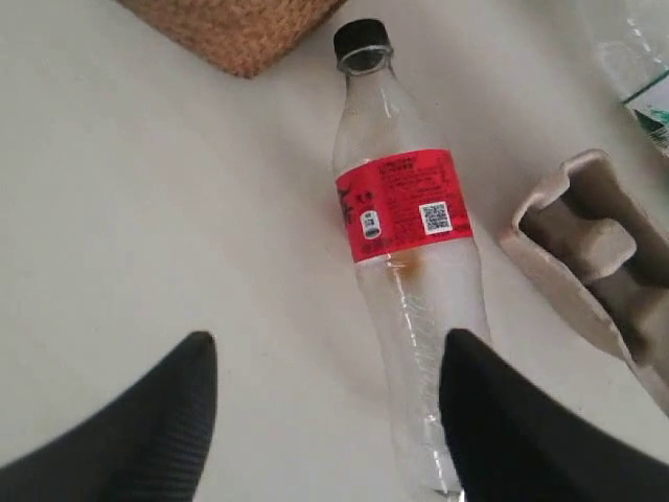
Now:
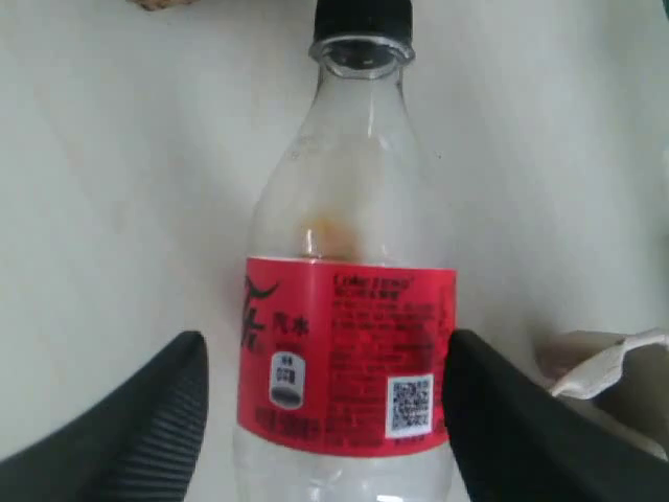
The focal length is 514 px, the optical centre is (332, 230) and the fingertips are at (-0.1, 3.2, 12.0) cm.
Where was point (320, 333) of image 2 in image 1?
[379, 195]
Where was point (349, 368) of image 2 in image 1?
[398, 206]
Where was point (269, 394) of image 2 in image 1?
[364, 236]
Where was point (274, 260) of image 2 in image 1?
[347, 172]
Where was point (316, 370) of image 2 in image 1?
[382, 213]
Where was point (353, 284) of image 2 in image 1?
[388, 166]
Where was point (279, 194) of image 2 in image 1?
[341, 144]
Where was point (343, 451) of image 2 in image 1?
[406, 246]
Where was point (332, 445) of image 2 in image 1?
[400, 245]
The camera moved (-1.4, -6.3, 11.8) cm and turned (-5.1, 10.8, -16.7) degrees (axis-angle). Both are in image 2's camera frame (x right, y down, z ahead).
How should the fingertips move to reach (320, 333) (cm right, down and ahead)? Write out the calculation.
Same point in image 1: (379, 195)
Lens distortion: small
Without the rotation = (379, 195) rotated by (5.1, -10.8, 16.7) degrees = (298, 150)
Parallax in y = 150 − 333 = -183 px
Pixels from centre = 150 − 230 = -80 px
Depth = (focal length × move down − pixels from centre × move ahead) / parallax = (514 × (-6.3) − (-80) × 11.8) / (-183) = (-3238.2 − (-944)) / (-183) = -2294.2 / (-183) = 12.5 cm
Right of the camera = (x − centre x) × depth / focal length = (320 − 332) × 12.5 / 514 = -0.3 cm
Down from the camera = (y − centre y) × depth / focal length = (333 − 230) × 12.5 / 514 = 2.5 cm
Offset = (right, down, depth) − fingertips = (-0.3, 2.5, 12.5) − (-0.1, 3.2, 12.0) = (-0.2, -0.7, 0.5) cm
Between the fingers? maybe
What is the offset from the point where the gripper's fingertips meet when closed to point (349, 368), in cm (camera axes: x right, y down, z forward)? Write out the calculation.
Same point in image 1: (398, 206)
Lens distortion: small
Without the rotation = (398, 206) rotated by (5.1, -10.8, 16.7) degrees = (313, 167)
Parallax in y = 167 − 368 = -201 px
Pixels from centre = 167 − 230 = -63 px
Depth = (focal length × move down − pixels from centre × move ahead) / parallax = (514 × (-6.3) − (-63) × 11.8) / (-201) = (-3238.2 − (-743.4)) / (-201) = -2494.8 / (-201) = 12.4 cm
Right of the camera = (x − centre x) × depth / focal length = (349 − 332) × 12.4 / 514 = 0.4 cm
Down from the camera = (y − centre y) × depth / focal length = (368 − 230) × 12.4 / 514 = 3.3 cm
Offset = (right, down, depth) − fingertips = (0.4, 3.3, 12.4) − (-0.1, 3.2, 12.0) = (0.5, 0.1, 0.4) cm
Between the fingers? yes
